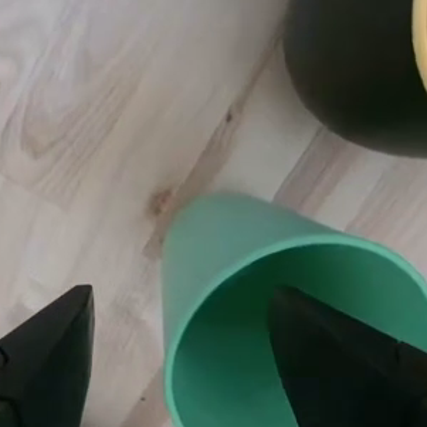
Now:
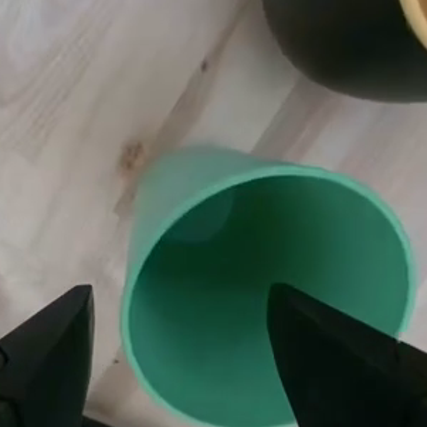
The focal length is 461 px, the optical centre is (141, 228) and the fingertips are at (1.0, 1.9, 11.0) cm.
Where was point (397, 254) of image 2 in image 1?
[419, 297]
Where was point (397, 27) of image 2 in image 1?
[412, 92]
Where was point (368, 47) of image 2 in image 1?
[385, 108]
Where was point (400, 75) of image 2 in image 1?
[414, 133]
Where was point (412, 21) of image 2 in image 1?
[425, 88]
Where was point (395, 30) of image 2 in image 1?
[412, 91]
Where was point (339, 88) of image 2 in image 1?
[357, 140]
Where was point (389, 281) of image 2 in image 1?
[415, 318]
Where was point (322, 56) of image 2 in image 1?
[343, 114]
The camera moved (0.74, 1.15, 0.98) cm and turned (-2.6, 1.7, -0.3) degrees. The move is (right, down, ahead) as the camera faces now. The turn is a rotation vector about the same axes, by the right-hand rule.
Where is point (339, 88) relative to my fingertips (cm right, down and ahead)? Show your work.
Same point in image 1: (357, 140)
Lens distortion: small
With the camera's turn undone = (357, 140) rotated by (2.6, -1.7, 0.3) degrees = (343, 121)
Parallax in y = 121 - 88 = 33 px
Pixels from centre = 121 - 228 = -107 px
Depth = (focal length × move down - pixels from centre × move ahead) / parallax = (461 × 1.15 - (-107) × 0.98) / 33 = (530.15 - (-104.86)) / 33 = 635.01 / 33 = 19.2 cm
Right of the camera = (x - centre x) × depth / focal length = (339 - 141) × 19.2 / 461 = 8.2 cm
Down from the camera = (y - centre y) × depth / focal length = (88 - 228) × 19.2 / 461 = -5.8 cm
From the fingertips = (right, down, depth) - fingertips = (8.2, -5.8, 19.2) - (1.0, 1.9, 11.0) = (7.2, -7.7, 8.2) cm
Would closing now pinch that exact spot? no
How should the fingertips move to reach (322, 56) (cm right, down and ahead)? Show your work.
Same point in image 1: (343, 114)
Lens distortion: small
With the camera's turn undone = (343, 114) rotated by (2.6, -1.7, 0.3) degrees = (330, 94)
Parallax in y = 94 - 56 = 38 px
Pixels from centre = 94 - 228 = -134 px
Depth = (focal length × move down - pixels from centre × move ahead) / parallax = (461 × 1.15 - (-134) × 0.98) / 38 = (530.15 - (-131.32)) / 38 = 661.47 / 38 = 17.4 cm
Right of the camera = (x - centre x) × depth / focal length = (322 - 141) × 17.4 / 461 = 6.8 cm
Down from the camera = (y - centre y) × depth / focal length = (56 - 228) × 17.4 / 461 = -6.5 cm
From the fingertips = (right, down, depth) - fingertips = (6.8, -6.5, 17.4) - (1.0, 1.9, 11.0) = (5.8, -8.4, 6.4) cm
Would closing now pinch that exact spot? no
